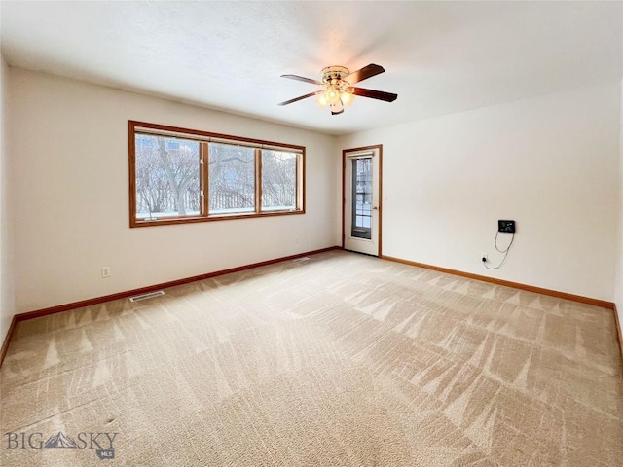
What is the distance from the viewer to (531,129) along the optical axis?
142 inches

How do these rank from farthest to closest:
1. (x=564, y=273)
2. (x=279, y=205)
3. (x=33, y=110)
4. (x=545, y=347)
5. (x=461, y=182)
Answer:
(x=279, y=205) > (x=461, y=182) > (x=564, y=273) > (x=33, y=110) > (x=545, y=347)

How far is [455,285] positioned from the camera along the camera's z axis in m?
3.93

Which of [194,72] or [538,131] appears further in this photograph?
[538,131]

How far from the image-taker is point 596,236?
3240mm

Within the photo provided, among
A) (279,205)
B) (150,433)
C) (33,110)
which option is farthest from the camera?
(279,205)

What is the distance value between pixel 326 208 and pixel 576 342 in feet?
14.3

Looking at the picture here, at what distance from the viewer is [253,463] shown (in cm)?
136

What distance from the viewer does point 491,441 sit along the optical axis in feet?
4.88

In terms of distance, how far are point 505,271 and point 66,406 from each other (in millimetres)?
4707

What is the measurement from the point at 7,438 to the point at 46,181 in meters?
2.43

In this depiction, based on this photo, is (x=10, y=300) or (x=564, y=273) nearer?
(x=10, y=300)

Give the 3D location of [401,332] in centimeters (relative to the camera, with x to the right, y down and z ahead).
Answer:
(82, 90, 262)

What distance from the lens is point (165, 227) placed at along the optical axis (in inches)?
150

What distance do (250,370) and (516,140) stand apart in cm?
415

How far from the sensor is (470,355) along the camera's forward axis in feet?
7.39

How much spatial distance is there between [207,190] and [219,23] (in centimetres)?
247

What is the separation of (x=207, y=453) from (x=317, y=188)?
4.89 meters

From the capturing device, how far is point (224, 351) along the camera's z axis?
2.31 metres

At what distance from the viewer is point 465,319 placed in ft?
9.48

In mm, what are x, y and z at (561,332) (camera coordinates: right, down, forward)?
(2303, 911, 2641)

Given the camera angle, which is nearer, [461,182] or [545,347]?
[545,347]

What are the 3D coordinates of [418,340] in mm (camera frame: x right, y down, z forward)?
(925, 925, 2484)
